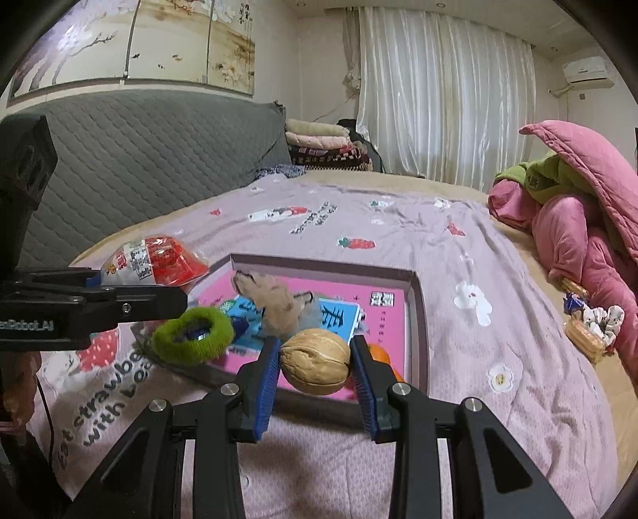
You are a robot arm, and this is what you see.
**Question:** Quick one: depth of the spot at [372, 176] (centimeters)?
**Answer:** 138

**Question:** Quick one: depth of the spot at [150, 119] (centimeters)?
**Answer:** 62

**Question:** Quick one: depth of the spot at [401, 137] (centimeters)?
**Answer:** 219

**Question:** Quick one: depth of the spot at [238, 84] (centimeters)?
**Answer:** 130

